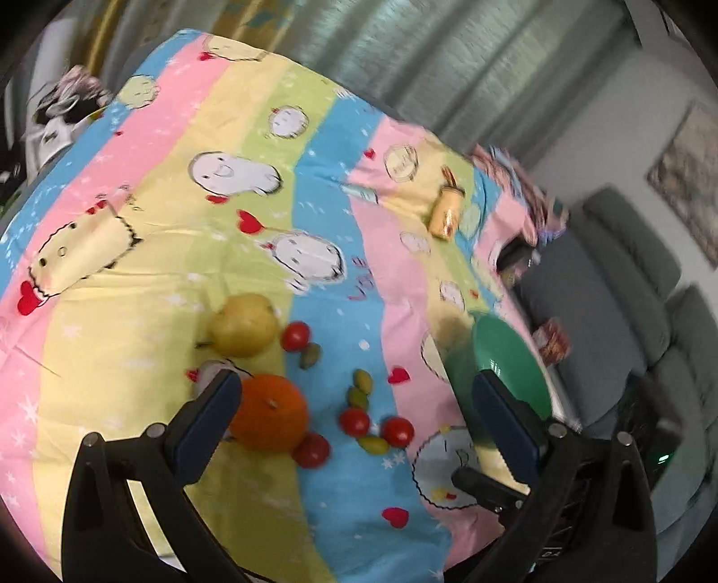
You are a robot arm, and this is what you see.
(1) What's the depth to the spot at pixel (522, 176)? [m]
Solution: 0.825
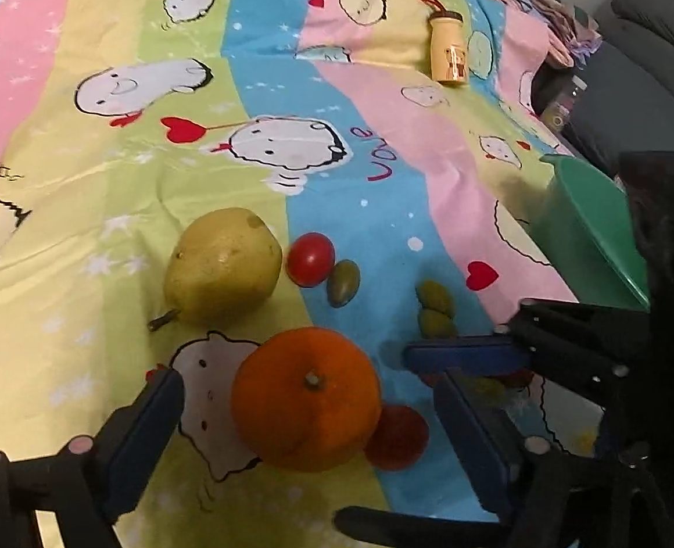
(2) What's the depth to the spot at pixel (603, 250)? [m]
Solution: 0.200
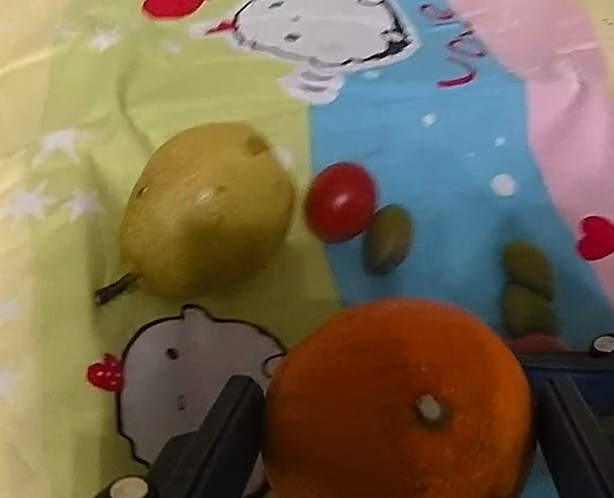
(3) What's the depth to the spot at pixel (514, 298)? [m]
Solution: 0.203
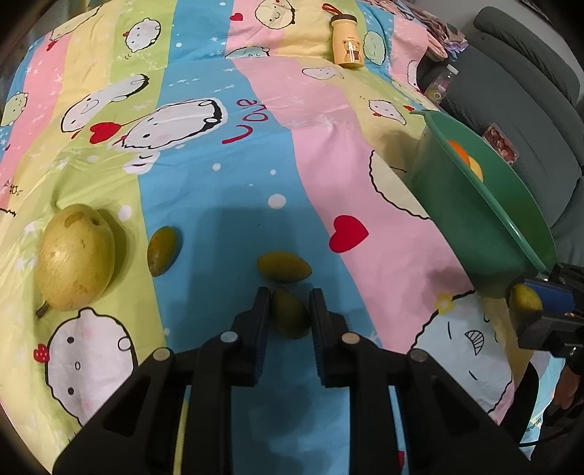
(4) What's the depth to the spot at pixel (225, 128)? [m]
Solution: 0.164
